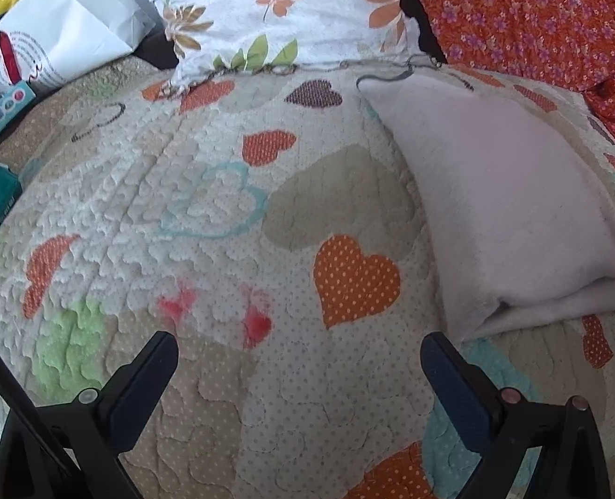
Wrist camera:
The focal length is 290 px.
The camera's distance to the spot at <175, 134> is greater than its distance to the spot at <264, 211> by 9 cm.
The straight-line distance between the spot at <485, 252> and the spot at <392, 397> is 9 cm.
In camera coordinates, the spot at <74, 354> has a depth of 14 cm.
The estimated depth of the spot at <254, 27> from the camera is 34 cm.
